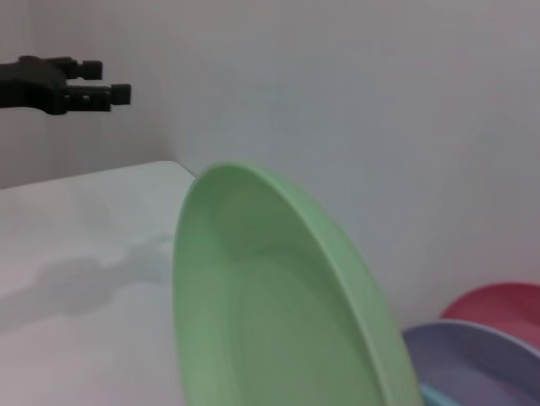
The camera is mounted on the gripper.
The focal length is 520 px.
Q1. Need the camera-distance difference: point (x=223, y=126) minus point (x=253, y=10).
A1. Something like 11.0 centimetres.

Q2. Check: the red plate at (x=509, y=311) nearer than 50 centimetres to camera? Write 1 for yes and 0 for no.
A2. 1

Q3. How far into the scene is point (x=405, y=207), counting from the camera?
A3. About 52.9 centimetres from the camera.

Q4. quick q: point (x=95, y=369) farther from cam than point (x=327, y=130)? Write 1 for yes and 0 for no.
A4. 0

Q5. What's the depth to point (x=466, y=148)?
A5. It's 46.1 centimetres away.

